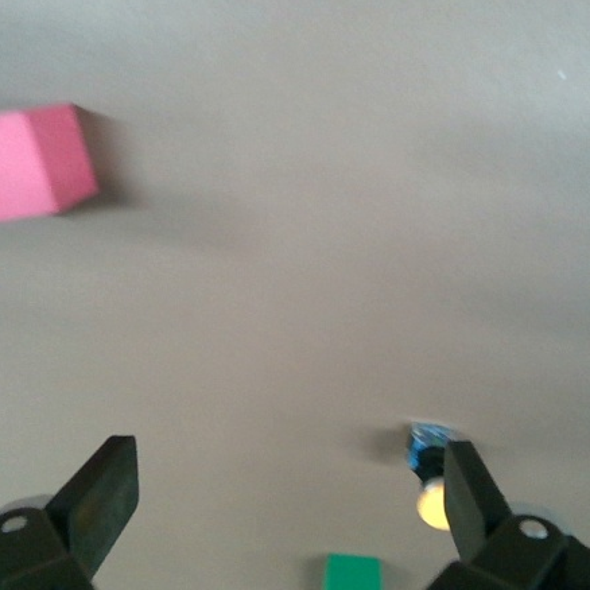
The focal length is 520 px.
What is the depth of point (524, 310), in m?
0.39
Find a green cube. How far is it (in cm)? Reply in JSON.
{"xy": [361, 569], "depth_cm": 48.1}
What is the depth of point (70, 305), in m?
0.40
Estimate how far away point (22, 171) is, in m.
0.30
